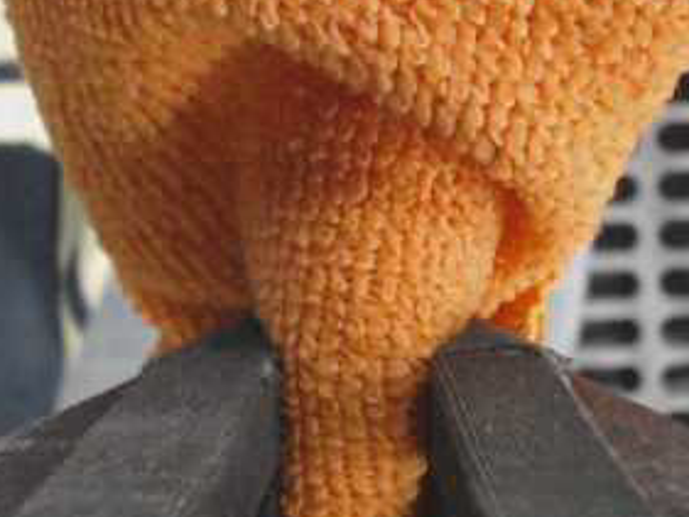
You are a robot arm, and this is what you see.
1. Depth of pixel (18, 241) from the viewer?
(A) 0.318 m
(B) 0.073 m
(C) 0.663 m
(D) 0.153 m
A
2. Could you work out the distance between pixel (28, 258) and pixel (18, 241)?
0.004 m
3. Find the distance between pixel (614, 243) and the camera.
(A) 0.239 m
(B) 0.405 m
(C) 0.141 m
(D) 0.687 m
B
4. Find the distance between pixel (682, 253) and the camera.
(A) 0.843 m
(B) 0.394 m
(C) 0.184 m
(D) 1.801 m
B
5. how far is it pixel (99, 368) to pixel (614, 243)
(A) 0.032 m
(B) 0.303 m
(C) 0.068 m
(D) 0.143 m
D
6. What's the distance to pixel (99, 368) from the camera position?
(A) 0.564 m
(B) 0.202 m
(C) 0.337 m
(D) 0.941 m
C
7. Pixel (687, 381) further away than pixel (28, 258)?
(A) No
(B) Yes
B
